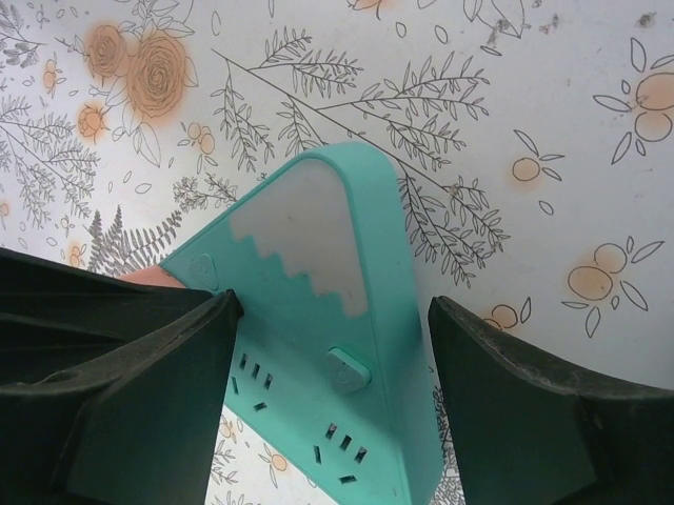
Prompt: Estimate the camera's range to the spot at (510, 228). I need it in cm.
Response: The depth is 14.5 cm.

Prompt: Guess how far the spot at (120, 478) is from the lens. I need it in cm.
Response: That's 7.3 cm.

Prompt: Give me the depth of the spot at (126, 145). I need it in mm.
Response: Maybe 223 mm.

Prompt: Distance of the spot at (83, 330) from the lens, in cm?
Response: Somewhere near 11.6 cm.

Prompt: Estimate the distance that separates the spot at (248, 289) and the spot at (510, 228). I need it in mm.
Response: 95 mm or so.

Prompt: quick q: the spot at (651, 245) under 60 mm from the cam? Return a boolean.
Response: false

